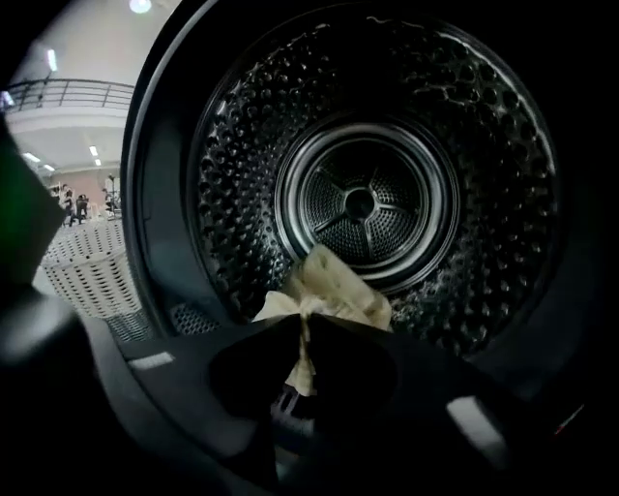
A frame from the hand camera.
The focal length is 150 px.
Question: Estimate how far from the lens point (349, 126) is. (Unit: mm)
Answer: 337mm

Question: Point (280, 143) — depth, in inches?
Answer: 14.3in

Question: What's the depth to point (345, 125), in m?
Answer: 0.337m

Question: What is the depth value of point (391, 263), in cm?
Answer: 40.3cm

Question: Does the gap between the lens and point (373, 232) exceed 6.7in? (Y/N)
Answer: Y

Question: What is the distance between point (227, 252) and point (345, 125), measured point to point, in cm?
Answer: 45.2cm

